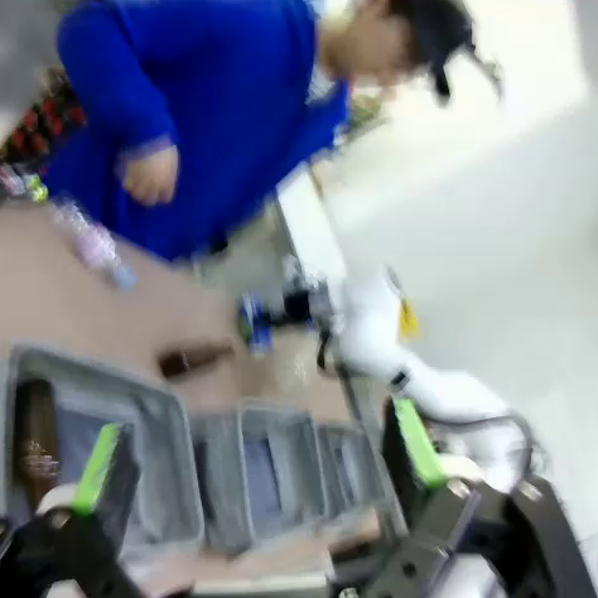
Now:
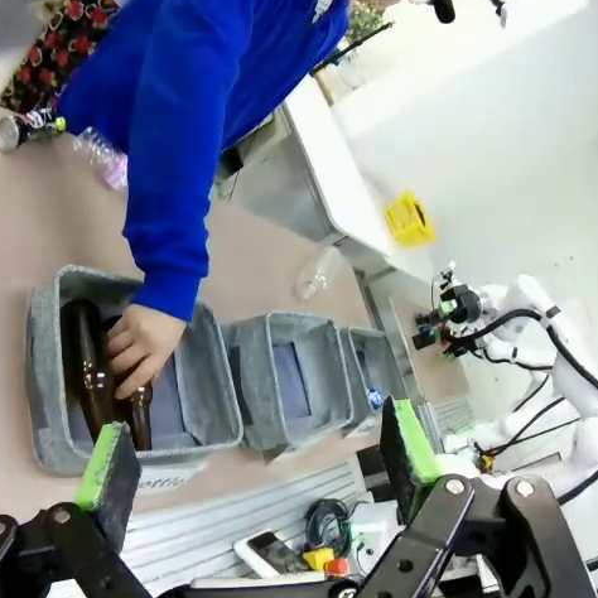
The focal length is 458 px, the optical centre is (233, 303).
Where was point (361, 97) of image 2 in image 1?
[352, 190]
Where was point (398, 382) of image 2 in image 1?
[375, 482]
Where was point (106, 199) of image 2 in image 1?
[81, 278]
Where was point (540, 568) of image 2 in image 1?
on the gripper
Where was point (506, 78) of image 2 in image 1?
[498, 172]
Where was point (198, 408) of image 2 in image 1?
[157, 501]
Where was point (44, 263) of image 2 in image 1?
[6, 335]
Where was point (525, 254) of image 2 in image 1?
[510, 349]
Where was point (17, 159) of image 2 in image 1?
out of view
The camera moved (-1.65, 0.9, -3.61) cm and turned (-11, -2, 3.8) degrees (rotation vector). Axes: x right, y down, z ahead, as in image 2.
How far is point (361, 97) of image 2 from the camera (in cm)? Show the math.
Match in image 1: (352, 190)
Lens distortion: too large to triangulate
Estimated depth ≈ 215.9 cm
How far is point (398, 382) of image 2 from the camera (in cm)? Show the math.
Match in image 1: (375, 482)
Lens distortion: too large to triangulate
Estimated depth ≈ 120.5 cm
